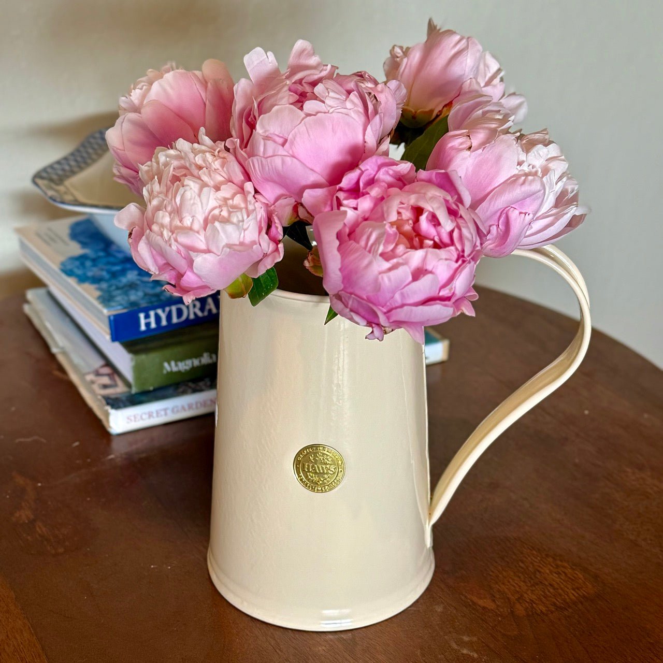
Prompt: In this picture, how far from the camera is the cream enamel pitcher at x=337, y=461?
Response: The camera is separated from the cream enamel pitcher at x=337, y=461 by 0.872 m.

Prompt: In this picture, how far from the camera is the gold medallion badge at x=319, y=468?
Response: The camera is separated from the gold medallion badge at x=319, y=468 by 0.873 m.

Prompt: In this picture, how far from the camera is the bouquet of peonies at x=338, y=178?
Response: The camera is separated from the bouquet of peonies at x=338, y=178 by 0.765 m.

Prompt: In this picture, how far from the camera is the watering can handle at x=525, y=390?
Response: The camera is separated from the watering can handle at x=525, y=390 by 0.910 m.

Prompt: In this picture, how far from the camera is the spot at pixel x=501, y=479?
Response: The camera is separated from the spot at pixel x=501, y=479 by 1.111 m.

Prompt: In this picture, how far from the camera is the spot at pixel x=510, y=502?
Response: The camera is separated from the spot at pixel x=510, y=502 by 1.077 m.

